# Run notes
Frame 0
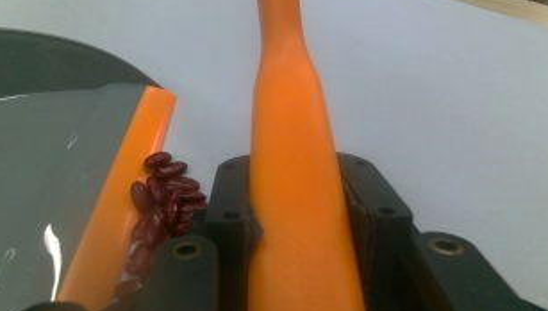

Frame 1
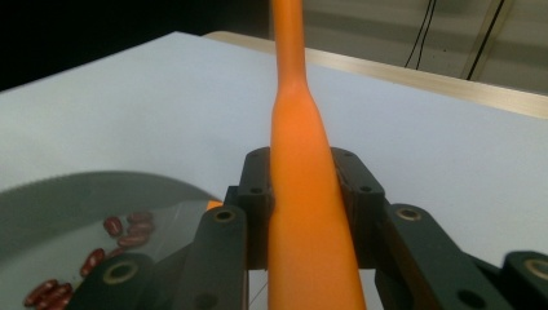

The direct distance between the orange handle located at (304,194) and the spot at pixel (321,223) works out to 11 mm.
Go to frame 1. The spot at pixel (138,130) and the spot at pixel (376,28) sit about 1267 mm from each other.
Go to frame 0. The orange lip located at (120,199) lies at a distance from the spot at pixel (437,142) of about 156 mm.
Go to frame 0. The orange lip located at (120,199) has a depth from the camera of 160 mm.
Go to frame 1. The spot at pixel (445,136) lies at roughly 242 mm from the camera.
